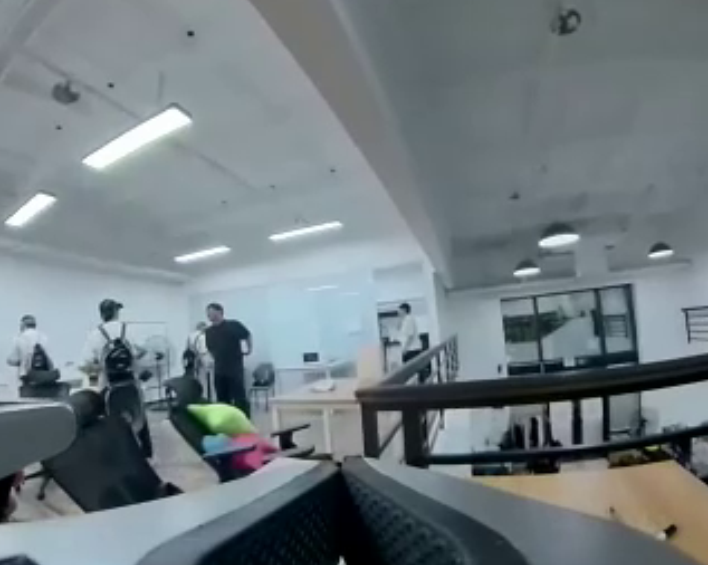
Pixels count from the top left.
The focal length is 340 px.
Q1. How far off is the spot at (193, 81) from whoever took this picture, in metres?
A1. 2.808

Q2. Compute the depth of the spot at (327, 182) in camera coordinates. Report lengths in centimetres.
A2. 519.9

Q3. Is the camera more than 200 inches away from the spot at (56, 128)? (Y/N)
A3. N

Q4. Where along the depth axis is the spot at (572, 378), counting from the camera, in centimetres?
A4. 87.3

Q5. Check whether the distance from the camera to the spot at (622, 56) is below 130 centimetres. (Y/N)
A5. N

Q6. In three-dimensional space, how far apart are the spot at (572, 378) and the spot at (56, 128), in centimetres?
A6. 491.7

